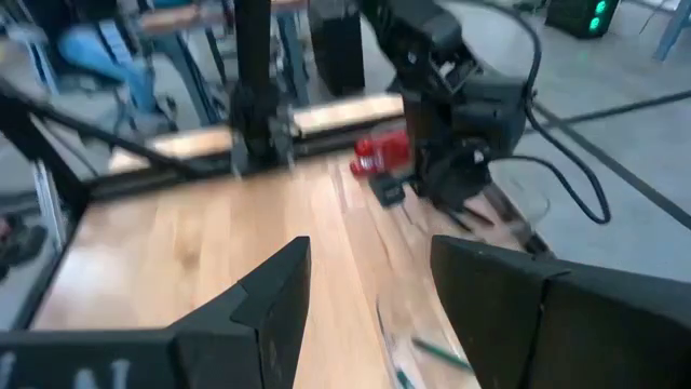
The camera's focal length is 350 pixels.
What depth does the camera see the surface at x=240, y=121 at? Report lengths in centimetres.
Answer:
63.5 cm
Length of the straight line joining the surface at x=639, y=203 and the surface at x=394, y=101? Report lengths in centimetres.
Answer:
138.7 cm
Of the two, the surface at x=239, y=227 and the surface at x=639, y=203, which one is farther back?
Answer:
the surface at x=639, y=203
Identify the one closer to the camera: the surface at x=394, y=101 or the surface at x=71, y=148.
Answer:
the surface at x=71, y=148
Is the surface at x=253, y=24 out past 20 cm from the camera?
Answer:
yes
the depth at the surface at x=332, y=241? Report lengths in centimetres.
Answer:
55.6 cm
